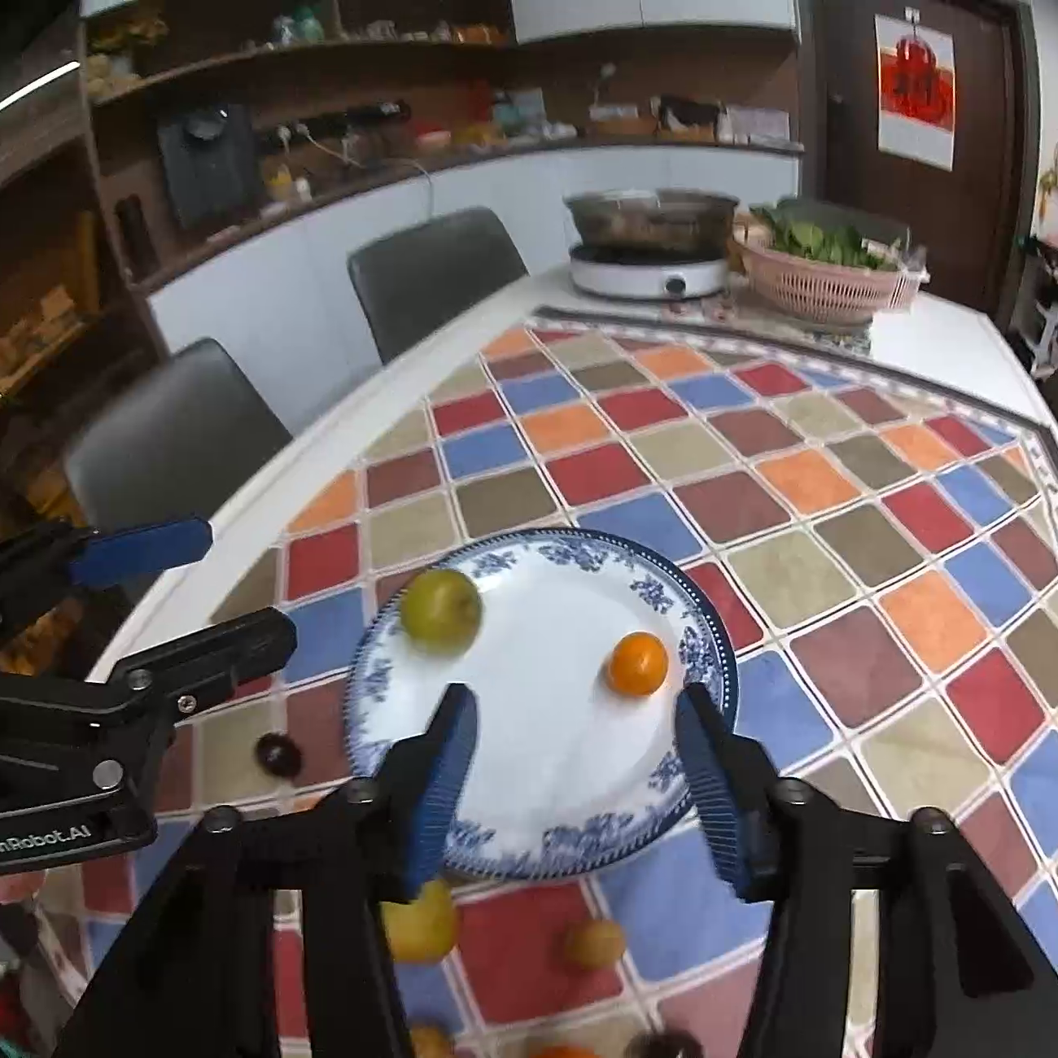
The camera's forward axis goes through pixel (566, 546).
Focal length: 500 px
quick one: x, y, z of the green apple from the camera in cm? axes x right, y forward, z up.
(-7.2, 26.3, -2.7)

